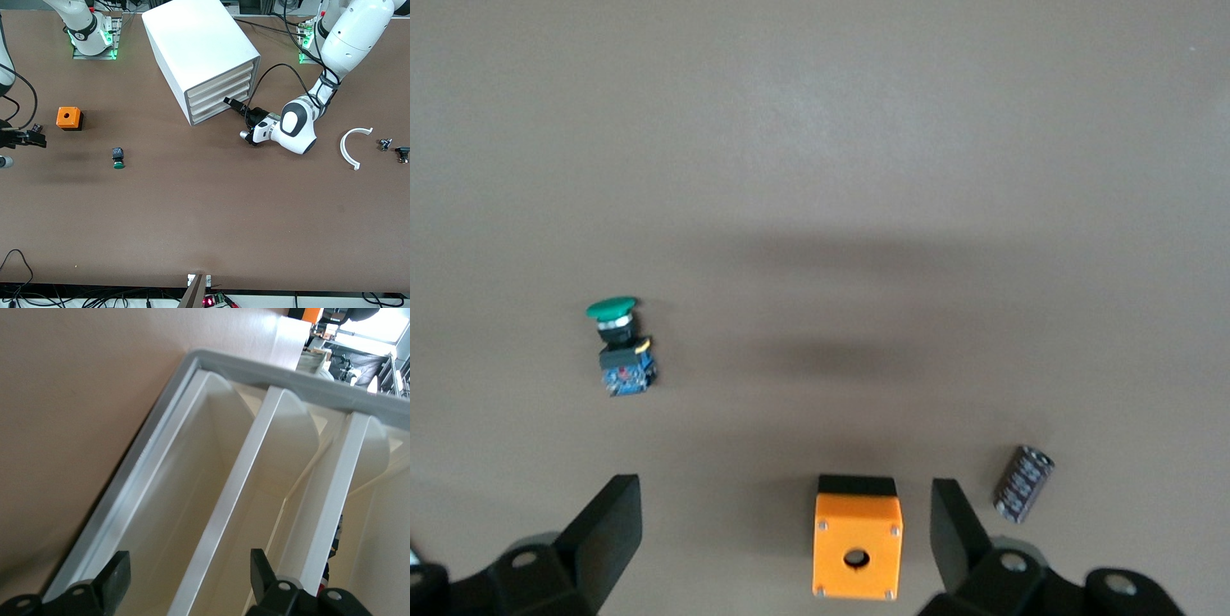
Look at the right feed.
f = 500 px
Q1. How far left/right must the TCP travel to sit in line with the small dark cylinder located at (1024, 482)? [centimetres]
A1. right by 19.0

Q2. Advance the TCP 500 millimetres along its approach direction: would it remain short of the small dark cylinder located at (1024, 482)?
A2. nope

